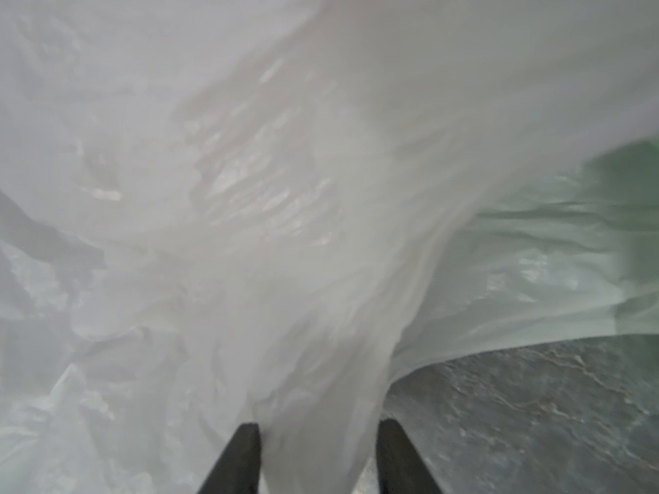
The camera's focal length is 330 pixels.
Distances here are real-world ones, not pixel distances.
How much is the distance from point <639, 445> to point <523, 111>? No need to be exact. 5 in
Point <639, 445> is how far from the camera? No need to be exact. 5 in
Distance between point <504, 450> and point <38, 473> please
No need to be exact. 7 in
Any idea how far point <578, 250> is from point <87, 345>? No need to be exact. 8 in
